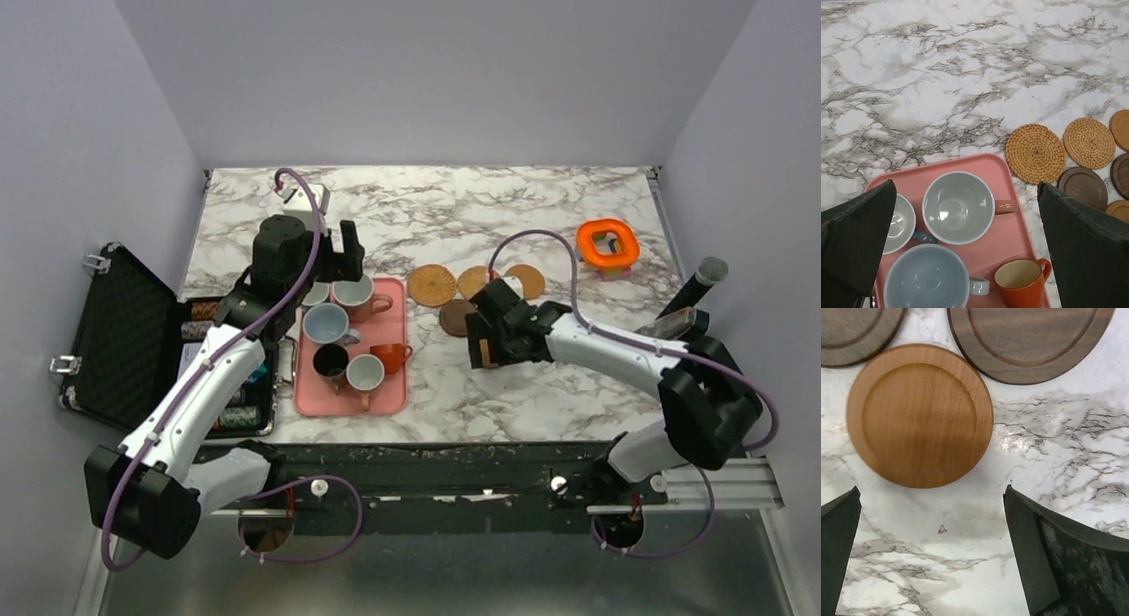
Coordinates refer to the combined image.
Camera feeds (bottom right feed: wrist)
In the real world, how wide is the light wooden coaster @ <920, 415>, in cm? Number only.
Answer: 8.9
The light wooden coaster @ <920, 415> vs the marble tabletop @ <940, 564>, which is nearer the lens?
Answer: light wooden coaster
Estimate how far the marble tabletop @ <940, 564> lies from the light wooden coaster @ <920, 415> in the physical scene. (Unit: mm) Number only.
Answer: 127
